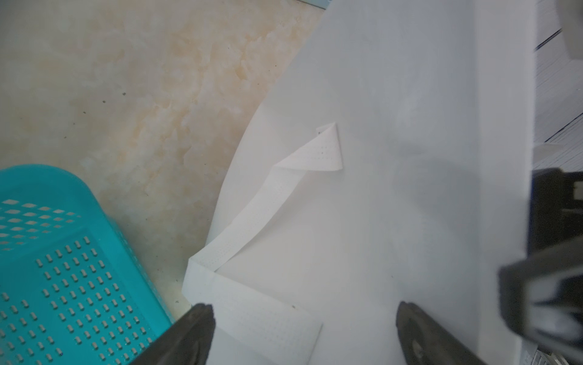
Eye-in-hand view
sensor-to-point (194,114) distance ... 28 centimeters
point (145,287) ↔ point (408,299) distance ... 20 centimeters
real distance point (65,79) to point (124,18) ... 10 centimeters
